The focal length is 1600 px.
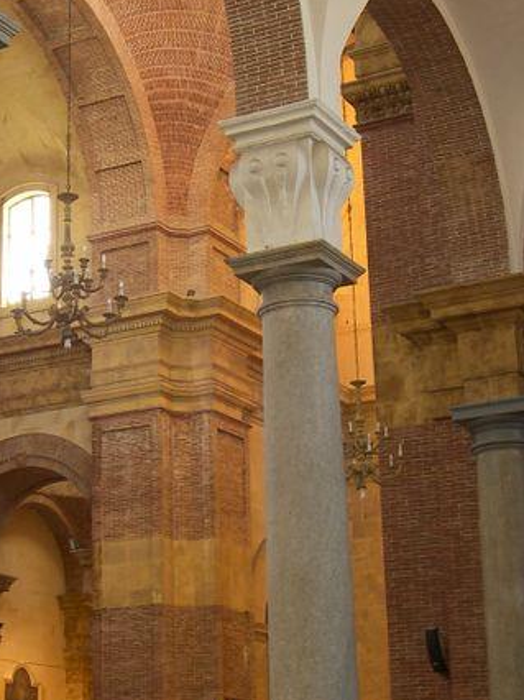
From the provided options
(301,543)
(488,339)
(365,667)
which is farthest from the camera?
(365,667)

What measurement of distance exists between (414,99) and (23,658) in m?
16.9

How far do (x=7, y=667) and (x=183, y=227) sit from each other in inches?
358

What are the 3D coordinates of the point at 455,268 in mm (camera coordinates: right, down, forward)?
(1698, -718, 14192)

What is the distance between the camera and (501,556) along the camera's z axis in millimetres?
13124

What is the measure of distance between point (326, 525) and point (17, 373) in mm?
15566

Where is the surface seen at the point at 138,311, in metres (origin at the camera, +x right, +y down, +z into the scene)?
(-1.76, -0.55, 22.74)

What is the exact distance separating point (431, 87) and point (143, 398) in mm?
9439

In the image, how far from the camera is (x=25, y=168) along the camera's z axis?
25.4 m

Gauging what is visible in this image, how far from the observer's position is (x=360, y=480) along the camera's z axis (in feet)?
61.9

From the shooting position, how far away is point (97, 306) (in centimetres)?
2412

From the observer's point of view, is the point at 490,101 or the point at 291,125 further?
the point at 490,101

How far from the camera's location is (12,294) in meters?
25.4

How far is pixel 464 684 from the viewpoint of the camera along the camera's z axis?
44.4 feet

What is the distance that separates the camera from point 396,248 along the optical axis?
14.9 metres

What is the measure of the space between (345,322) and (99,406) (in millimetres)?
5489

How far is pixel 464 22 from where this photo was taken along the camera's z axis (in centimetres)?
1376

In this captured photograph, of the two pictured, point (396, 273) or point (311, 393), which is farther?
point (396, 273)

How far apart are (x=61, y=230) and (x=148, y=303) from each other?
244cm

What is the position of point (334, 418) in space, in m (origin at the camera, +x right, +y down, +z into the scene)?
(0.45, 0.42, 10.04)

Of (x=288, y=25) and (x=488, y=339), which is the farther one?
(x=488, y=339)

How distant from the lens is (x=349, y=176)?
1066 centimetres

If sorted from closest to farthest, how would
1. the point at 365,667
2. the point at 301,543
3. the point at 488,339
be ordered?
the point at 301,543, the point at 488,339, the point at 365,667
